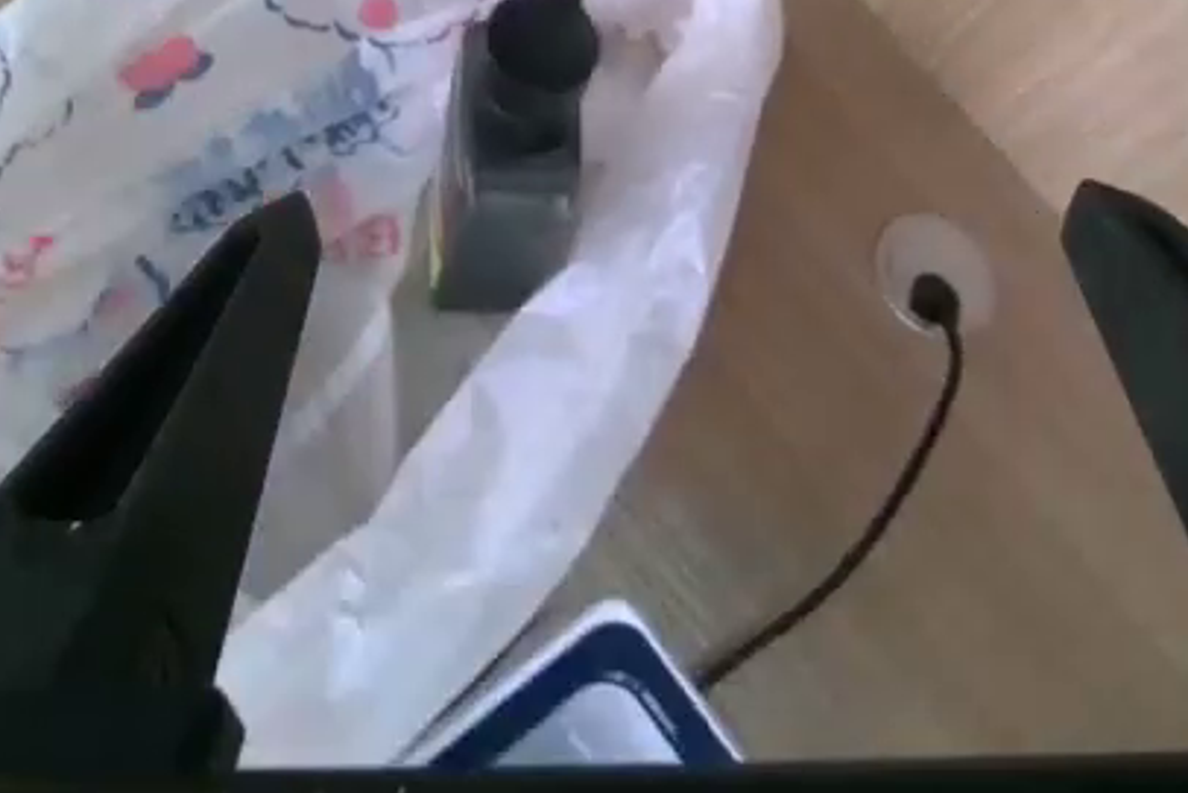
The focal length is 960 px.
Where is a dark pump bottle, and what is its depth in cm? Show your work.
Pixel: (534, 48)
Edge pixels: (452, 125), (579, 143)
Size in pixels = sqrt((579 - 452)^2 + (143 - 125)^2) = 128 px
True size ≈ 3.7 cm
Distance = focal length * true size / size in pixels = 960 * 3.7 / 128 = 27.8 cm
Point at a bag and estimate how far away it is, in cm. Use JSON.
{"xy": [209, 71], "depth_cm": 33.3}
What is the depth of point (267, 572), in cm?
29.9
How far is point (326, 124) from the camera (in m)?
0.364
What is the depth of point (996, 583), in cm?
37.6
